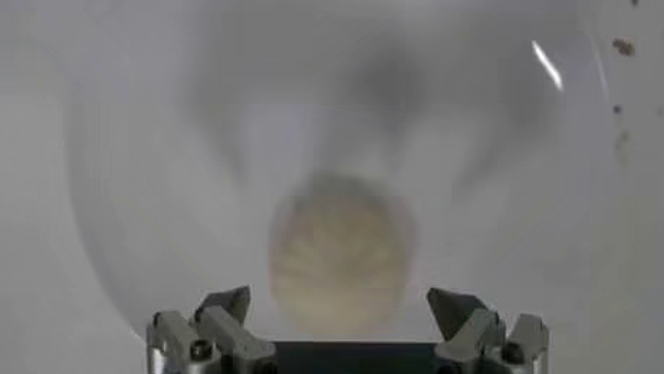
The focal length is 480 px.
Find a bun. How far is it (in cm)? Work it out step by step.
Pixel: (339, 249)
Opposite edges: (269, 251), (408, 258)
Size in the image = sqrt((408 - 269)^2 + (258 - 251)^2) = 139 px
True size ≈ 9.1 cm
Distance = focal length * true size / size in the image = 480 * 9.1 / 139 = 31.4 cm
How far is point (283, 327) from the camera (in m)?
0.311
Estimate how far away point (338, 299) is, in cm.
31.1
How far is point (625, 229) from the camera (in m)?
0.321
